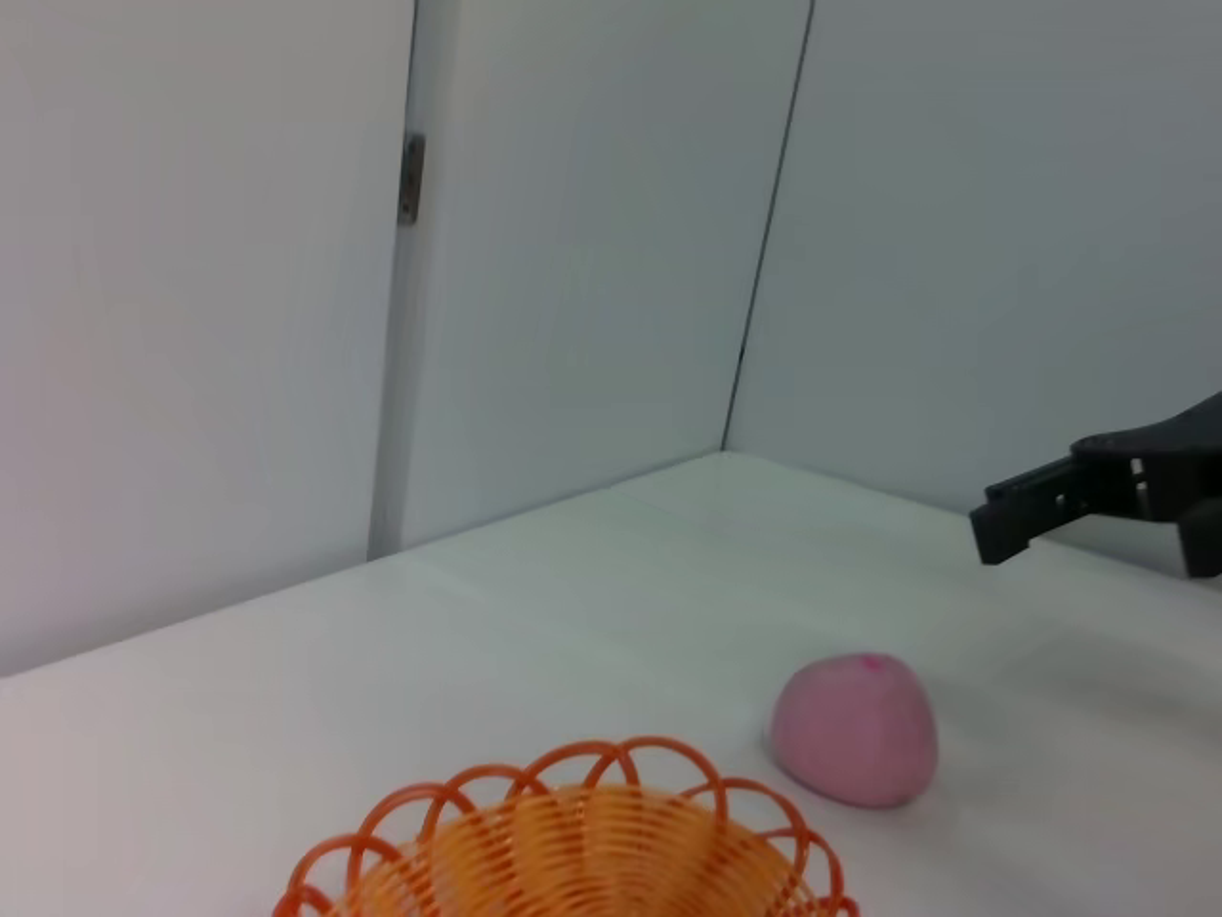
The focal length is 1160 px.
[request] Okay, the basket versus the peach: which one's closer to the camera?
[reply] the basket
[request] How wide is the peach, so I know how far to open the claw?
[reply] 65 mm
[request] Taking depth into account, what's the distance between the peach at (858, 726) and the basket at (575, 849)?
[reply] 131 mm
